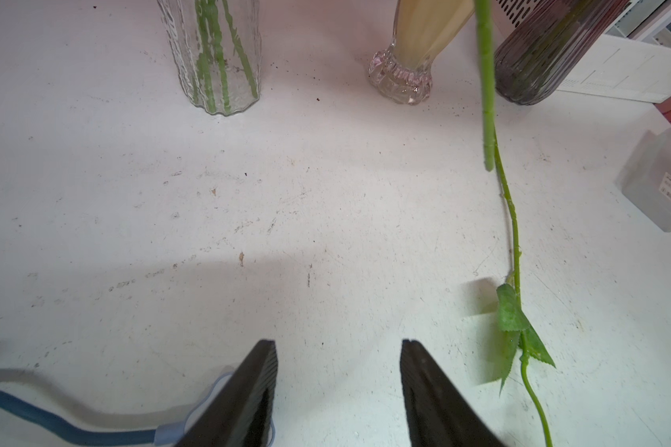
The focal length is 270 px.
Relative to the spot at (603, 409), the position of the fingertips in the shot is higher.
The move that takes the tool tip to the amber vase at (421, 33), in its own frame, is 91 mm to the right, 113 mm up and 268 mm forward.
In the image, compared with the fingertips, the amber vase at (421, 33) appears higher.
